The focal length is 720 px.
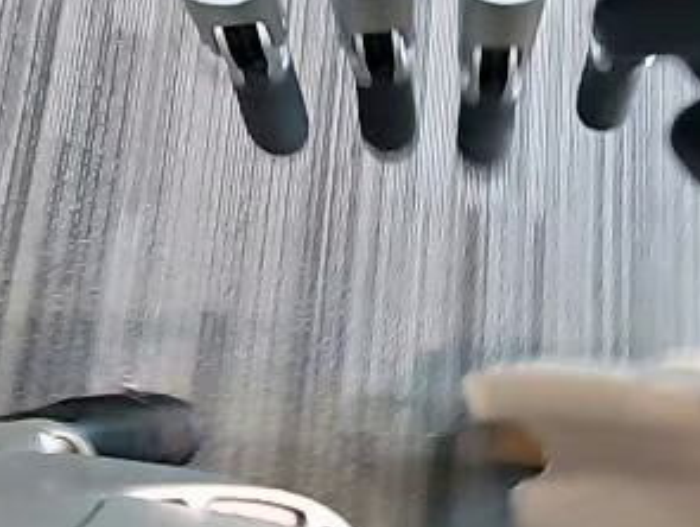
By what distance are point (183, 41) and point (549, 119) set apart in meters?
0.34

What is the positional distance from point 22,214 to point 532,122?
449mm

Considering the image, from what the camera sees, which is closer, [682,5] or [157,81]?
[682,5]

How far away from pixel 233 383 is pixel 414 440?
0.16 metres

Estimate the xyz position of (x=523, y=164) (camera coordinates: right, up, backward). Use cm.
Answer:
(16.5, 9.4, -66.5)

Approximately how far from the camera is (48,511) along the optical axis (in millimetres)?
177

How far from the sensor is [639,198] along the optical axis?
0.69 m

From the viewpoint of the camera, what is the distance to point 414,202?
2.090 feet

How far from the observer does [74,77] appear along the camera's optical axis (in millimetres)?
598

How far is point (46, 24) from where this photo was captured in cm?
60.1

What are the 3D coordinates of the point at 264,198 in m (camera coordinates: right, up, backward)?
(-0.071, 0.055, -0.611)

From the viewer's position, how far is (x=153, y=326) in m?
0.58

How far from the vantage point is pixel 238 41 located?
0.15 meters

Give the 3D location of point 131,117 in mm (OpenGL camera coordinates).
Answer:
(-177, 120, -601)

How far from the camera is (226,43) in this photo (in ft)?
0.48

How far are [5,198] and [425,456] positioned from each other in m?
0.39

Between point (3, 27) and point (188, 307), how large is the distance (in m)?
0.27

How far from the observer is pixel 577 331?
2.137ft

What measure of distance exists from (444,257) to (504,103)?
0.47m
